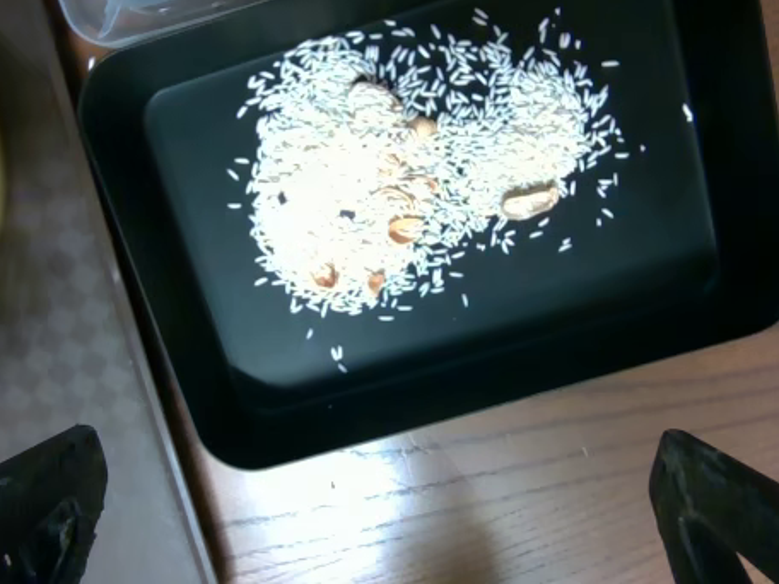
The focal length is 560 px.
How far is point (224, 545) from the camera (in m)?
0.30
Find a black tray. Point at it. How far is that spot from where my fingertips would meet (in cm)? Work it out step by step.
Where the fingertips would meet: at (369, 477), depth ≈ 9.5 cm
Black tray: at (677, 279), depth ≈ 27.3 cm
Forward = object depth − fingertip depth = 27.3 − 9.5 = 17.8 cm
Right of the fingertips ≈ 15.2 cm
Down from the fingertips ≈ -3.2 cm
Straight-line distance = √(forward² + right² + down²) = √(17.8² + 15.2² + (-3.2)²) = 23.6 cm
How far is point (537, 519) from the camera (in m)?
0.30
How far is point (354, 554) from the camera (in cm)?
30.3
